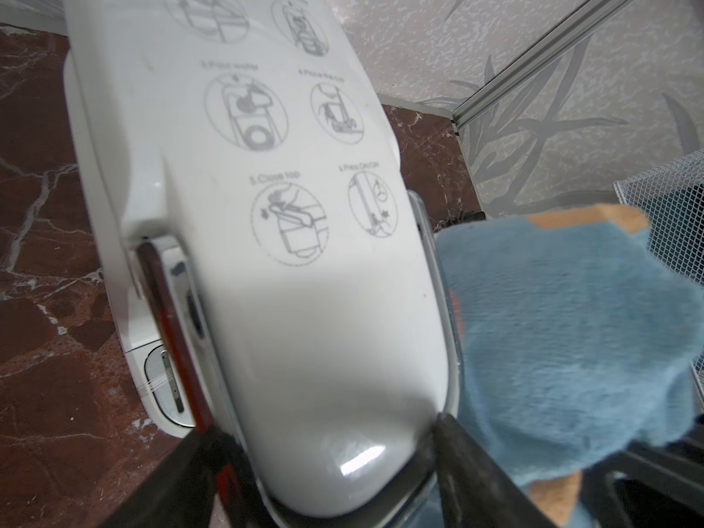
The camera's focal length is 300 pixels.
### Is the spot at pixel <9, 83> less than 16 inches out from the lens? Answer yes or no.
yes

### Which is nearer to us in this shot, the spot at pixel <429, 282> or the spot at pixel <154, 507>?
Looking at the spot at pixel <429, 282> and the spot at pixel <154, 507>, the camera sits closer to the spot at pixel <154, 507>.

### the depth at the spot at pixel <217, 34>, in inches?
Relative to the camera, the spot at pixel <217, 34> sits at a depth of 3.3 inches.

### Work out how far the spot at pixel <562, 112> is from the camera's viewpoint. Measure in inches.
The camera sees the spot at pixel <562, 112> at a depth of 23.5 inches.

